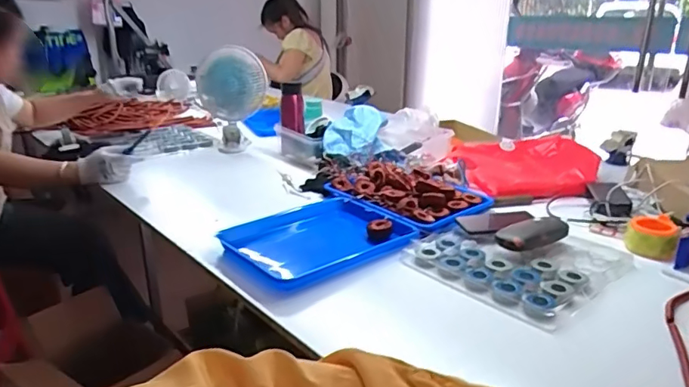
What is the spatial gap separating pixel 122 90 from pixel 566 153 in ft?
4.450

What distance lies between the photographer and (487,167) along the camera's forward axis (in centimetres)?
130.3

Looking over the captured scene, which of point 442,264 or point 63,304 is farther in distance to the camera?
point 63,304

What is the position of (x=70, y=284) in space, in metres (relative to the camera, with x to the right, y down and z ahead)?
(-0.819, 0.272, 1.559)

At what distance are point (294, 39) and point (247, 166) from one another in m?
1.523

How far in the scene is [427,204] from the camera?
107.4 centimetres

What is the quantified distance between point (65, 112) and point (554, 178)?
59.55 inches

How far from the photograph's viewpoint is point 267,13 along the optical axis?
2.757 metres

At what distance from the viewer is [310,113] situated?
1.729 m

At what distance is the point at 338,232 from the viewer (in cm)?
108.2

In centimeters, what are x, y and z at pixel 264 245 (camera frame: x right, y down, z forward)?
(-15.9, 10.3, 104.0)

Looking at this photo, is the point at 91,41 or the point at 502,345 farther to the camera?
the point at 91,41

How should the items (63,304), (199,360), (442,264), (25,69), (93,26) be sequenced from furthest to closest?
(93,26)
(25,69)
(63,304)
(442,264)
(199,360)

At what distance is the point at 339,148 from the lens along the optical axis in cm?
135.3

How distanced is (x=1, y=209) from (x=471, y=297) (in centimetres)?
126.4

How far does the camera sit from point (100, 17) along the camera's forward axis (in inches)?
89.35

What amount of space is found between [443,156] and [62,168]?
37.51 inches

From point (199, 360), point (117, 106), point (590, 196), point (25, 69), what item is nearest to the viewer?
point (199, 360)

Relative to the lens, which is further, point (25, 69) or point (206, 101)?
point (206, 101)

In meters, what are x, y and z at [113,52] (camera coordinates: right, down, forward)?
(-1.016, -0.620, 2.293)

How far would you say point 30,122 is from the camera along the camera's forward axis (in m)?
1.644

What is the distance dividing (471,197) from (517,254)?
0.239 m

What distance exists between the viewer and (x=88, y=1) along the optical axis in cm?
221.3
